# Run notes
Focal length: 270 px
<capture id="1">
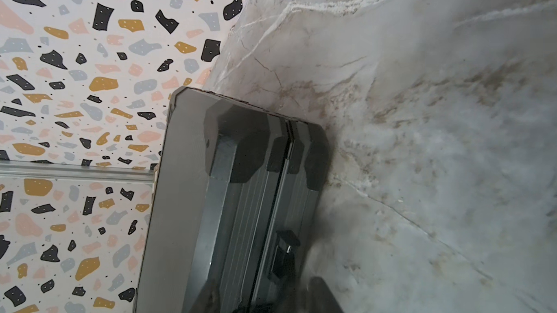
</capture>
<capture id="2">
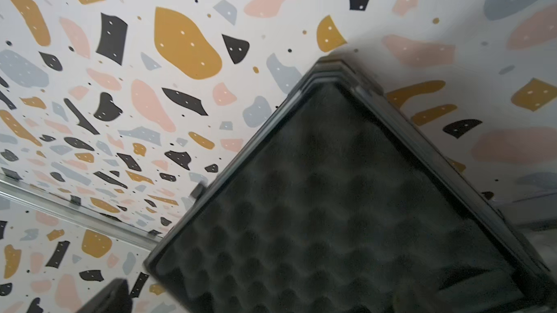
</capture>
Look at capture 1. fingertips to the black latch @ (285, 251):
12.0cm
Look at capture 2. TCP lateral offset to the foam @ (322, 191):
Right: 4.5cm
